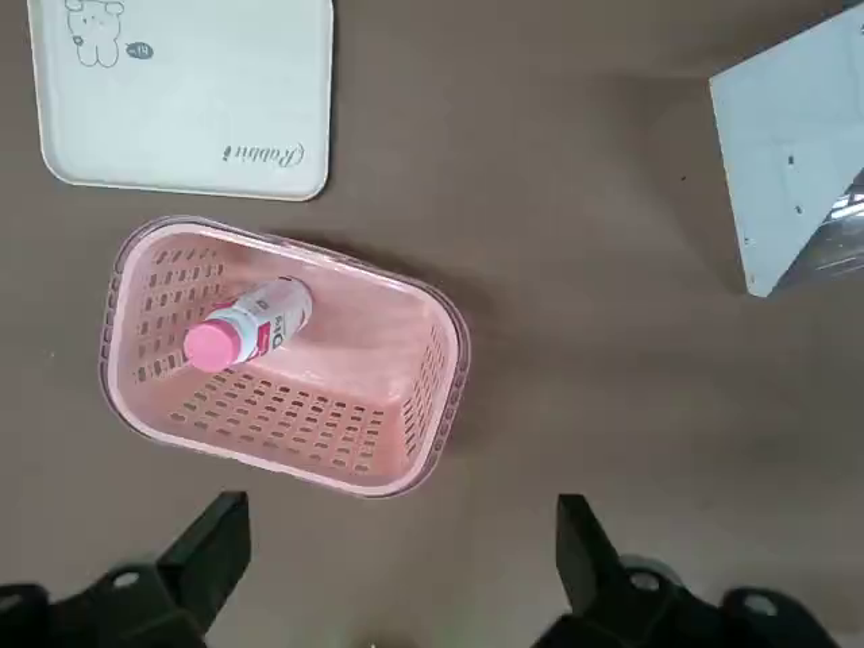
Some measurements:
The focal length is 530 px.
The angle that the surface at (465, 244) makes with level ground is 0 degrees.
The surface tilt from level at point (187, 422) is 84 degrees.
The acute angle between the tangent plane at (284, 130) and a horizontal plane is 1 degree.
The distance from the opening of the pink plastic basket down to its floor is 167 millimeters.
